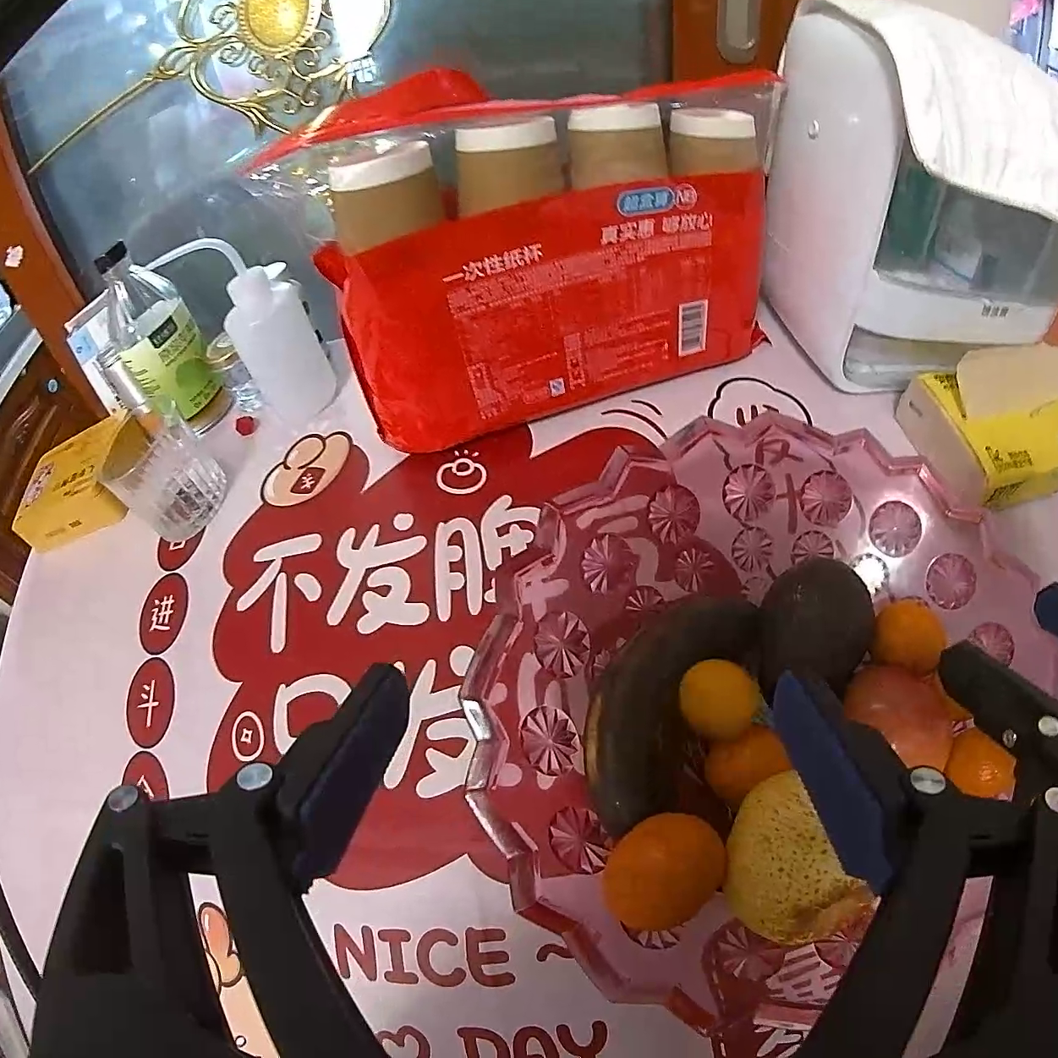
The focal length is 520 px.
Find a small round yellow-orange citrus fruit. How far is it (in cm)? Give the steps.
Location: (717, 697)
Endpoints: (690, 726), (746, 670)
Size in pixels = √((746 − 690)² + (726 − 670)²) = 79 px
Actual size ≈ 3.2 cm
Depth = focal length × actual size / size in pixels = 520 × 3.2 / 79 = 21.1 cm
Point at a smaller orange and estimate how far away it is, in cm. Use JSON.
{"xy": [980, 765], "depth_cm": 14.9}
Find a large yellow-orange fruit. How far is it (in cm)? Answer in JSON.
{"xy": [666, 868], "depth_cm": 13.5}
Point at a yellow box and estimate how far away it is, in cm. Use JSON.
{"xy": [994, 457], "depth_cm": 25.0}
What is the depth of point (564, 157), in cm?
22.6
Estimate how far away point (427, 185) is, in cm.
20.5
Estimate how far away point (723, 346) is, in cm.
34.5
